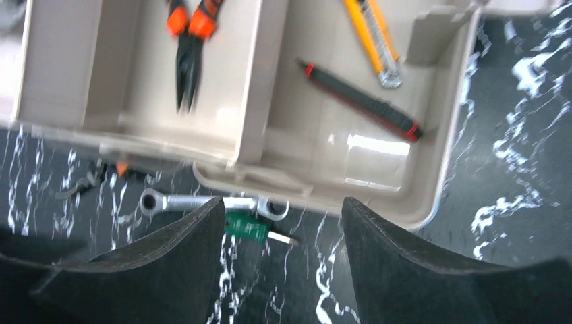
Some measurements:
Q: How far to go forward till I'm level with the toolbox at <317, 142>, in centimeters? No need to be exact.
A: 17 centimeters
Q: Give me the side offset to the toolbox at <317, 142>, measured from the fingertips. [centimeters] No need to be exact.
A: 4 centimeters right
